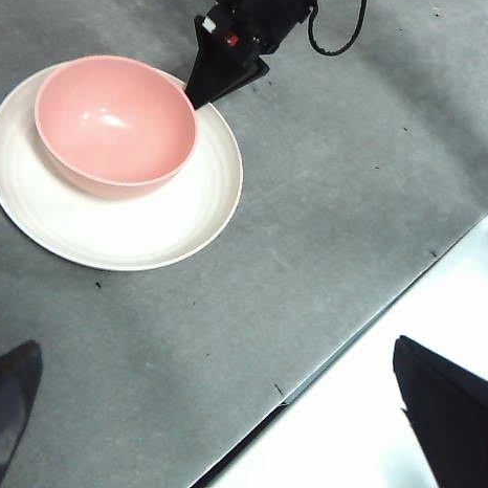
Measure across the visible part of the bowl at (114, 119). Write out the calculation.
Actual size ≈ 12.8 cm
Edge pixels: (36, 120), (195, 120)
Size in pixels = 195 - 36 = 159 px
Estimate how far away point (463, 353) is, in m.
0.421
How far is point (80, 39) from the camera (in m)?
0.483
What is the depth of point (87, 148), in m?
0.411
